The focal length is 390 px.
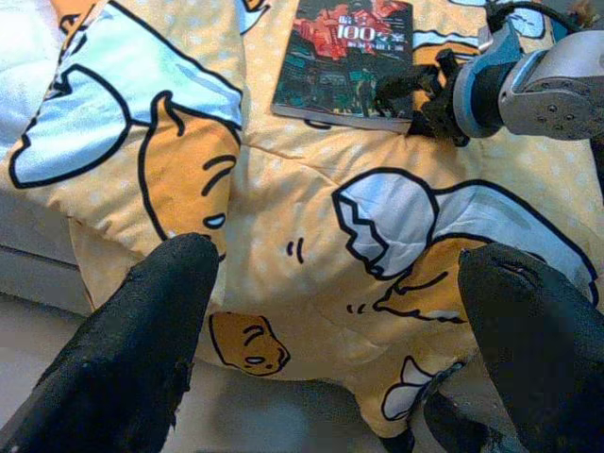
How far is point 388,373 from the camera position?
575mm

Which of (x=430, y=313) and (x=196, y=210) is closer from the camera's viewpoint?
(x=196, y=210)

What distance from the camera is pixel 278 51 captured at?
1.435ft

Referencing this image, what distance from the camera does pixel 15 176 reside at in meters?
0.340

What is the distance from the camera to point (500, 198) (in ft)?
1.225

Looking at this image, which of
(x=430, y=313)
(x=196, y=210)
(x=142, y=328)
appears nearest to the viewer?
(x=142, y=328)

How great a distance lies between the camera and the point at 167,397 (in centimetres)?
7.1

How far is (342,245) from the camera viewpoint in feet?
1.259

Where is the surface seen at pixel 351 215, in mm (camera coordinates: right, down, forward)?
(43, -11, 379)

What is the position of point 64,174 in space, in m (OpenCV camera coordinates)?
(-0.221, -0.049, 0.347)

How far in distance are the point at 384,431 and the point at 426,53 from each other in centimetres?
57.2

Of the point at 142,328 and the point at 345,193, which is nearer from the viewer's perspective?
the point at 142,328

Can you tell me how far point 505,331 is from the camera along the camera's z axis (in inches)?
3.20

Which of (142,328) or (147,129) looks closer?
(142,328)

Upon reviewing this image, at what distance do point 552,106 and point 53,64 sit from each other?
495 millimetres

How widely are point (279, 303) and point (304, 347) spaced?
150mm

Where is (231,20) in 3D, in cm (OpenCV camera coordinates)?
(-8.7, -23.6, 43.4)

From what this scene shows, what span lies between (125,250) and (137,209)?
0.050m

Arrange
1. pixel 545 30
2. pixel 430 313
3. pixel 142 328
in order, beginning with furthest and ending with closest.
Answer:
pixel 545 30, pixel 430 313, pixel 142 328

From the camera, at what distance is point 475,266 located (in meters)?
0.095

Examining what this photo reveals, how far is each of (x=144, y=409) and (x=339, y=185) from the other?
33.0 cm

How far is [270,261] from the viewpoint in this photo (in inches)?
15.72

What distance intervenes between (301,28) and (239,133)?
0.177m
